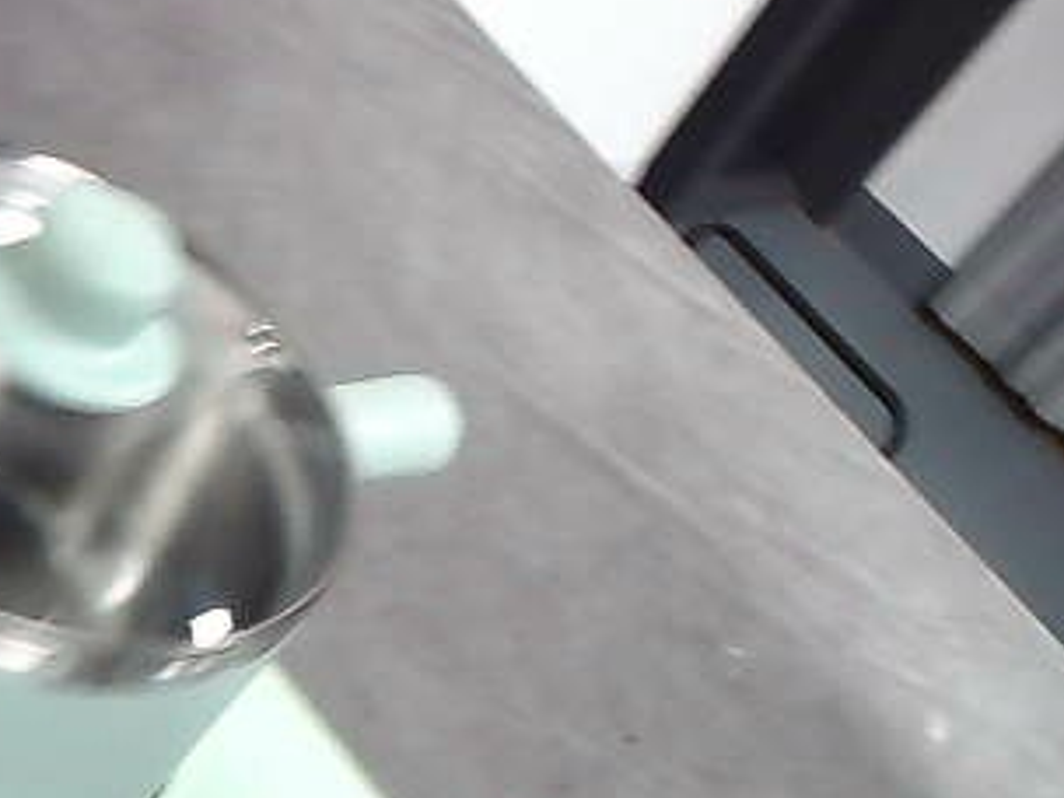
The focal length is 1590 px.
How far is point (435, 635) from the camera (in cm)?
61.0
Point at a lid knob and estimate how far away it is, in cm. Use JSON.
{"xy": [71, 302], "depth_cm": 32.7}
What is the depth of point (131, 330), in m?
0.335
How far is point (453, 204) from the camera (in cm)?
84.2
